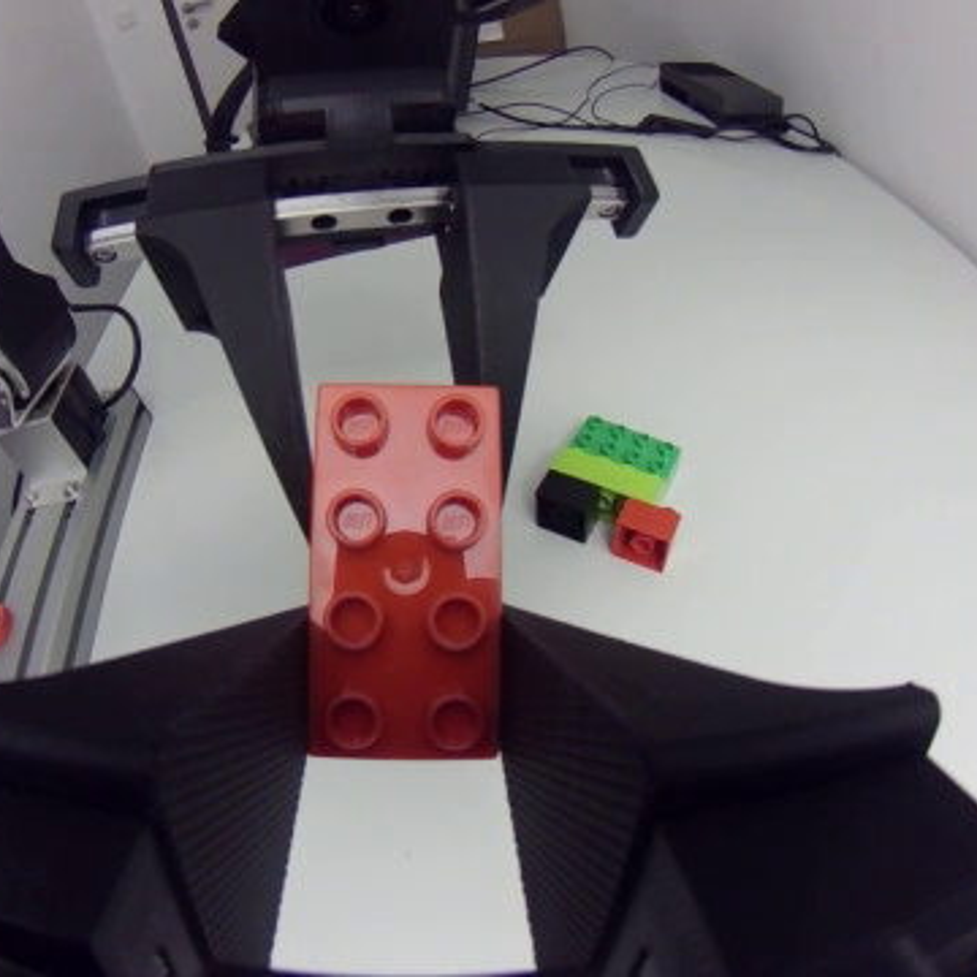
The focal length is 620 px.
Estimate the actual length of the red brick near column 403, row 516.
roughly 6.1 centimetres
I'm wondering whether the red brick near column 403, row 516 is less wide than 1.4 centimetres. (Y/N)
N
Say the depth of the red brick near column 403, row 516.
roughly 9.9 centimetres
